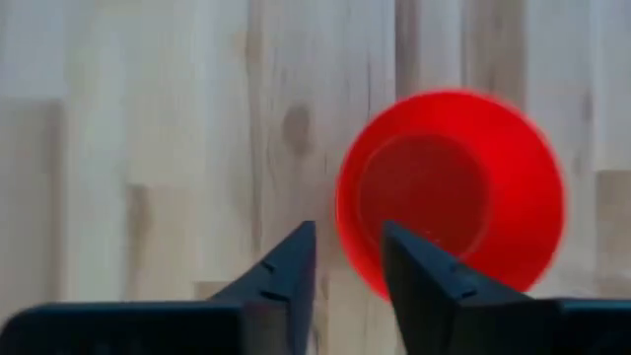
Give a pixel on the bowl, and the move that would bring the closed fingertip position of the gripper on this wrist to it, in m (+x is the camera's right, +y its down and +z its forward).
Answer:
[453,192], offset (0.070, -0.010, 0.085)

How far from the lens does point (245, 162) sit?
208 mm

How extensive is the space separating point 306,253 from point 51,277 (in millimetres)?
219

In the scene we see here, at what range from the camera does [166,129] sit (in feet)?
0.681

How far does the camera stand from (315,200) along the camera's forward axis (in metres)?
0.207

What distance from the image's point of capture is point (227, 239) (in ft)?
0.679

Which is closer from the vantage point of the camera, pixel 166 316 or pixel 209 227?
pixel 166 316

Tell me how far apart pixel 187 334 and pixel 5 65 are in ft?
0.899

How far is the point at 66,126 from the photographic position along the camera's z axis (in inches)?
8.18

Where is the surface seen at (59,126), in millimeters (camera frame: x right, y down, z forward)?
(-172, -34, 208)

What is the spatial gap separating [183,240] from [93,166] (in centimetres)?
7.7

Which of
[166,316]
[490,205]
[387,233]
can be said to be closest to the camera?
[166,316]

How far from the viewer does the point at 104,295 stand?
0.206 m

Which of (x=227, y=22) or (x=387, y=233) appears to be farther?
(x=227, y=22)

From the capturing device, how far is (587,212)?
8.11 inches

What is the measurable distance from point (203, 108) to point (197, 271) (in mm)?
106

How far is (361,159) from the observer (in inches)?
7.41

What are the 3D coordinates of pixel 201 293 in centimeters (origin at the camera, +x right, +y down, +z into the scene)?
(-7.8, 7.4, 20.7)
